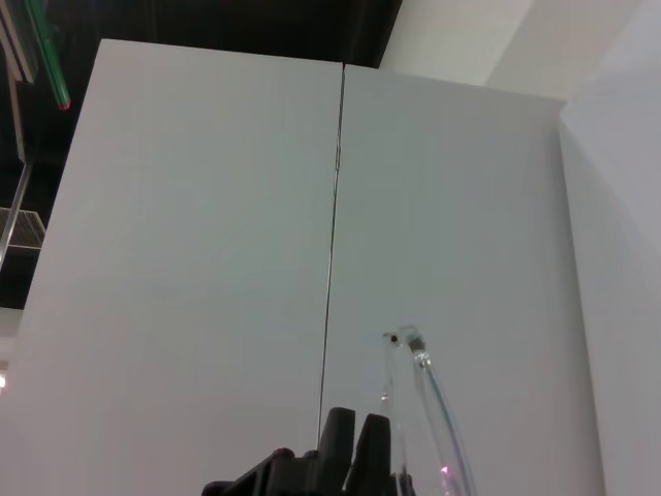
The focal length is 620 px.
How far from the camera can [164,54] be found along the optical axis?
967mm

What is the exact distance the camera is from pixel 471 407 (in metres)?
0.821

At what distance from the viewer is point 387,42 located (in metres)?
3.032

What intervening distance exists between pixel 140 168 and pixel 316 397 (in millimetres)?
400

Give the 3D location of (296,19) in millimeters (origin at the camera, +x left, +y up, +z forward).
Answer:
(222, 1267, 3459)

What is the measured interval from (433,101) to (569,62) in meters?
0.413

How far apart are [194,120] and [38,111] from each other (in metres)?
3.713

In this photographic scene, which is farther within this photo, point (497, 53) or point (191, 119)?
point (497, 53)

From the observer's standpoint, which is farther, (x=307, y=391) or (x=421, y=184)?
(x=421, y=184)

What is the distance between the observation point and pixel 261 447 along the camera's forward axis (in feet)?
2.455

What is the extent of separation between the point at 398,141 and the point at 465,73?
0.939 metres

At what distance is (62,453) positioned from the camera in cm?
71.2

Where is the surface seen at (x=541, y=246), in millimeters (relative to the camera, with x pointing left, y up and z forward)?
(-310, 5, 953)

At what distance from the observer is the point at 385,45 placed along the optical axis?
311.5 cm

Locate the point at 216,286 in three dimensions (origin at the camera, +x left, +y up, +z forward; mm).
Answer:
(160, -49, 826)

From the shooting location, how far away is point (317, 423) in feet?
2.532

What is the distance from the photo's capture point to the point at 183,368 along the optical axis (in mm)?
773

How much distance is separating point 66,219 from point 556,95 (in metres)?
0.988

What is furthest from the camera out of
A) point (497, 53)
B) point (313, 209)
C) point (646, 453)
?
point (497, 53)

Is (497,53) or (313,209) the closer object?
(313,209)

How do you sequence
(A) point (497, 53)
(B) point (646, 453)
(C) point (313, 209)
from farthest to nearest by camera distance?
(A) point (497, 53) > (C) point (313, 209) > (B) point (646, 453)

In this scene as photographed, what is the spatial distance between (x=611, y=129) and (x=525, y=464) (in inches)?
18.40

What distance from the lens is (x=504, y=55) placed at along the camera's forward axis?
5.045 ft
